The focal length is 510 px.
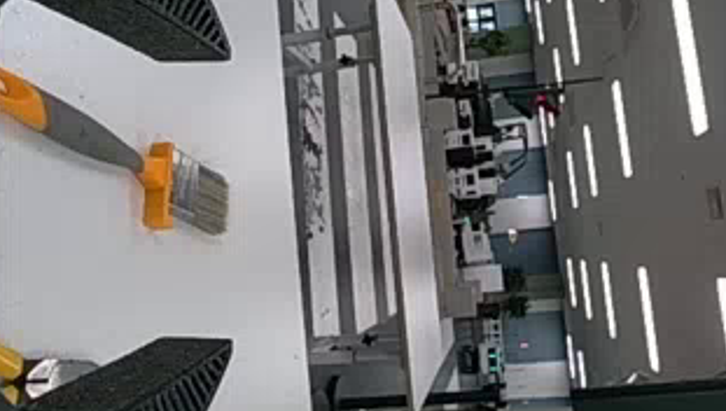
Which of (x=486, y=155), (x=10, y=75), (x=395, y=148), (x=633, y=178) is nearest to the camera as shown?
(x=10, y=75)

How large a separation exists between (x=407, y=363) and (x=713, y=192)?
370.9 centimetres

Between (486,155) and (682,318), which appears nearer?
(682,318)

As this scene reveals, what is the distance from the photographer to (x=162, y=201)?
38.0 cm

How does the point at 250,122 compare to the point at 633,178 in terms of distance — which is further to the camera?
the point at 633,178

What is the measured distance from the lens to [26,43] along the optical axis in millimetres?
305

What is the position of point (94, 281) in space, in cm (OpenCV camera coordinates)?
(-16.6, 4.7, 33.3)

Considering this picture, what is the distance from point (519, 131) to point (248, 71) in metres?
8.820

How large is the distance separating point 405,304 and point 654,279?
17.853 feet

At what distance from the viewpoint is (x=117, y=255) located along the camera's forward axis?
354 mm

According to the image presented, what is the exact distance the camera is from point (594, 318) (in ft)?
27.548

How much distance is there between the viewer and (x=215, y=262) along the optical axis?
465 millimetres

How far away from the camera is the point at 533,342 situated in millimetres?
9572

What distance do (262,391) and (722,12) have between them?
4213 mm

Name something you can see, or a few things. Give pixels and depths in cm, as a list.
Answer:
- paintbrush (92, 134): 32.2 cm
- pliers (5, 363): 26.5 cm

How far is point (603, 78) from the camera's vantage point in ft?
22.524

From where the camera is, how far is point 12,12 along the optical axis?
29.8 centimetres

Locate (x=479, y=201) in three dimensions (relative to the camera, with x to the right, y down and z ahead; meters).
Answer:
(2.147, -0.067, 9.141)
